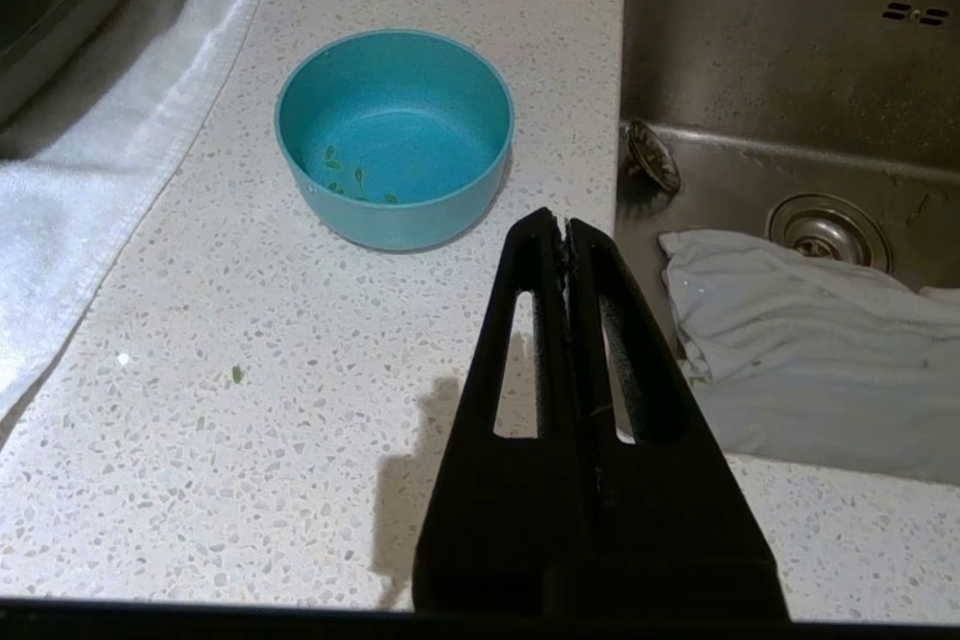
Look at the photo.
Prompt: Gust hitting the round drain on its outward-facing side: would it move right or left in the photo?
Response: left

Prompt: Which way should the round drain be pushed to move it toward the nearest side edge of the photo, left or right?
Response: right

